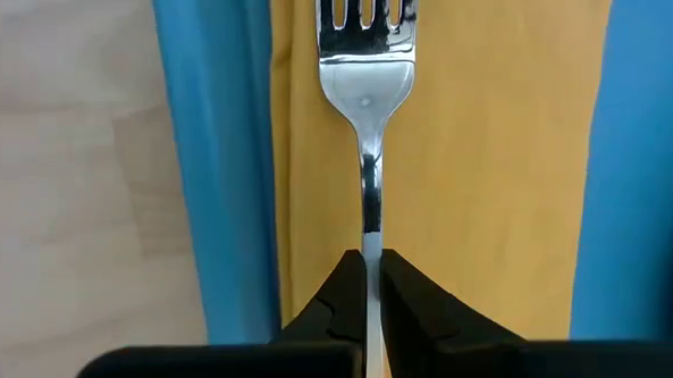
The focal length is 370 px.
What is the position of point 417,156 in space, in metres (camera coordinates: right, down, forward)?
(0.026, -0.010, 0.119)

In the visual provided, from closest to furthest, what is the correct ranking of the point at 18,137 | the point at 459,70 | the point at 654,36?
the point at 18,137
the point at 459,70
the point at 654,36

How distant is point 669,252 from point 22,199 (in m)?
0.27

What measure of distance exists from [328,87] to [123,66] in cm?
5.3

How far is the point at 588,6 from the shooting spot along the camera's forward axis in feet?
0.41

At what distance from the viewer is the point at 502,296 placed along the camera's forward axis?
0.14 m

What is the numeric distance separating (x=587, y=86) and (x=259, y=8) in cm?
11.5

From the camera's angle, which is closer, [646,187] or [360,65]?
[360,65]

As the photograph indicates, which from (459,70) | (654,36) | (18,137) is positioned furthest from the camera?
(654,36)

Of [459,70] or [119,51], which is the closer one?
[119,51]

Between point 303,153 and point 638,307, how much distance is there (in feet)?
0.64

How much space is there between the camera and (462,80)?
0.12 metres

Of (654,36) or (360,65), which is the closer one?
(360,65)

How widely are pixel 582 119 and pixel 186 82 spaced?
132 millimetres

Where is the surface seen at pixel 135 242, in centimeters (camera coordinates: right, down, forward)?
(-5.7, 1.5, 10.2)

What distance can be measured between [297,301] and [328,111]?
58 mm

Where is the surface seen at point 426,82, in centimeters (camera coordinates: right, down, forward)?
(2.8, -3.3, 11.5)

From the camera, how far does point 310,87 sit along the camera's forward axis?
9.9 centimetres

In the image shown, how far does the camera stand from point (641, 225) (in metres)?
0.18

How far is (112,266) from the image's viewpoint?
0.332ft

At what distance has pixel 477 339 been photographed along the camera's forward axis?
0.06 metres

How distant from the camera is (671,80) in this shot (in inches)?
6.51

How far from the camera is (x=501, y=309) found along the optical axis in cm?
14.0
